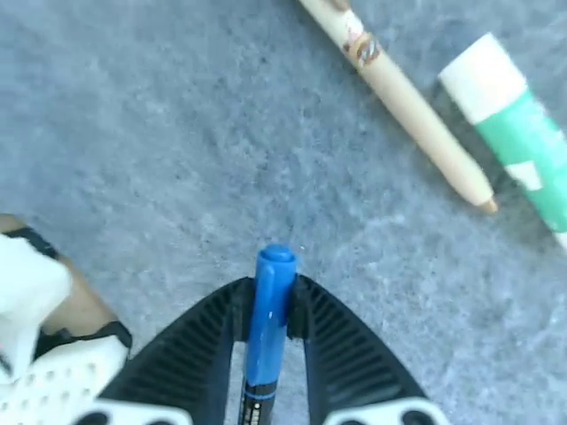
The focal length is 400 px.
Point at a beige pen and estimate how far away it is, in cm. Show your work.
Position in the image: (407, 98)
Edge pixels: (390, 111), (416, 89)
Span in pixels = sqrt((416 - 390)^2 + (111 - 89)^2) = 34 px
Physical span ≈ 1.1 cm
Depth = focal length * physical span / span in pixels = 400 * 1.1 / 34 = 12.9 cm
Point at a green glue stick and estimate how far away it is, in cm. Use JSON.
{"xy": [518, 133], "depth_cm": 12.8}
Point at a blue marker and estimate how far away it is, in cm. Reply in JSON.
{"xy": [267, 310], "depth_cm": 12.1}
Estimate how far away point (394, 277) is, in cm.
15.4
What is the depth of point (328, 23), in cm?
13.6
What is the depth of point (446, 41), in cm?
14.2
